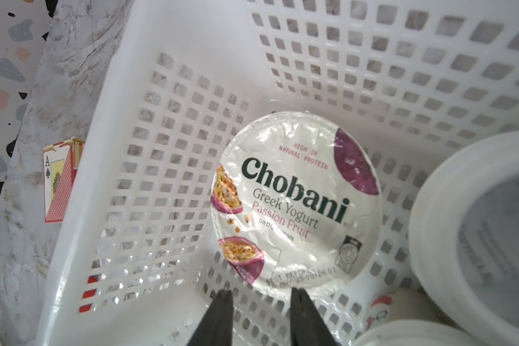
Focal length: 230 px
If the goal is to get the basket at [433, 58] farther from the photo's vertical midline, should I tap its left or right side?
(1) left
(2) right
-> 1
If this photo were flipped left-to-right, on which side would the basket at [433, 58] appear, right or left?
(1) left
(2) right
-> 1
